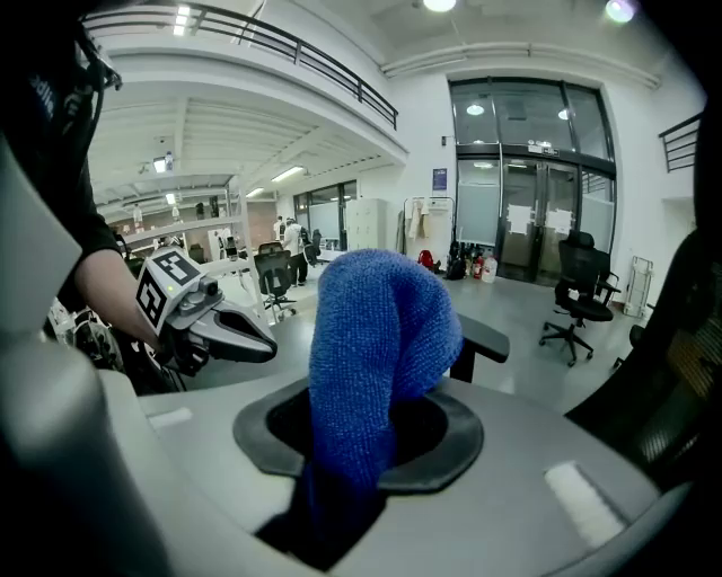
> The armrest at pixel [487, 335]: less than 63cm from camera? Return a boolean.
true
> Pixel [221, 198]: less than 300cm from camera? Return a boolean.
false
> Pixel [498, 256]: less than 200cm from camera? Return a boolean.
false
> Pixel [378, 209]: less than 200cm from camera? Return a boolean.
false
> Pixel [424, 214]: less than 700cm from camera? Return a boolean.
true
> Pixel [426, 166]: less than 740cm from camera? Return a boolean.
true
